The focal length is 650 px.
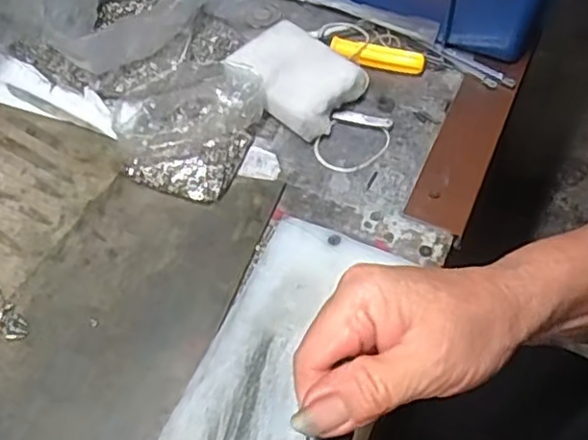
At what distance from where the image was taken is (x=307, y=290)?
0.363 metres

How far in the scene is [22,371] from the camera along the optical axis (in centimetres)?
35.4

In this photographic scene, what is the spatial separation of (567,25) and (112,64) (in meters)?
1.188

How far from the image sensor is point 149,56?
17.96 inches

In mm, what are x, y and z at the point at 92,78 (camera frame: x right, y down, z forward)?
(-132, -95, 450)

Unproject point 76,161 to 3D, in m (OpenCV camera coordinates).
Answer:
(-0.135, -0.037, 0.428)

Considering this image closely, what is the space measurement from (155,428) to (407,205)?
19.1 cm

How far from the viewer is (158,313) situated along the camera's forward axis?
369 millimetres

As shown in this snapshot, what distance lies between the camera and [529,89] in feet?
4.153

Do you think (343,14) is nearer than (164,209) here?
No

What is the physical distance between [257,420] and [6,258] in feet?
0.577

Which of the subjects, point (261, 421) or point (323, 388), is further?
point (261, 421)

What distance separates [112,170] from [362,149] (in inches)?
6.25

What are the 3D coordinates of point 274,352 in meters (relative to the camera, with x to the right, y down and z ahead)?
(-0.009, 0.069, 0.346)

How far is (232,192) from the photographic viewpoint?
41.0cm

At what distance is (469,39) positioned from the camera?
47.0 centimetres

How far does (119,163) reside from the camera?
42.3 centimetres

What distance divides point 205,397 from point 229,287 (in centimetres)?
6.7

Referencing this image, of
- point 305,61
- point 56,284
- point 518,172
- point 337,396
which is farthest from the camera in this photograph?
point 518,172

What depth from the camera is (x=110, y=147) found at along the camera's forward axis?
1.407 feet

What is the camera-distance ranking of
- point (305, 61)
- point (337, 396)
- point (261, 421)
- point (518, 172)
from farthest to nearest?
point (518, 172)
point (305, 61)
point (261, 421)
point (337, 396)

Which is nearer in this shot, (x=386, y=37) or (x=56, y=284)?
(x=56, y=284)

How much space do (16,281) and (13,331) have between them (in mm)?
32
